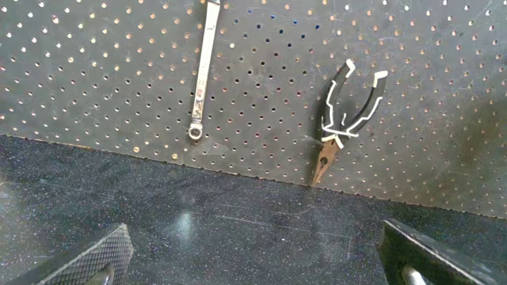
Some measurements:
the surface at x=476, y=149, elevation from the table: 10 centimetres.
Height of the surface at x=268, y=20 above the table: 20 centimetres.
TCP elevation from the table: 15 centimetres.
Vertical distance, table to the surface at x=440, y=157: 8 centimetres.
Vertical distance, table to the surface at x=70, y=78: 9 centimetres.
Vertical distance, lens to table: 23 centimetres.
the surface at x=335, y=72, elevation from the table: 16 centimetres.
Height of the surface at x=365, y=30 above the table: 21 centimetres.
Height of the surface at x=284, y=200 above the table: 0 centimetres.
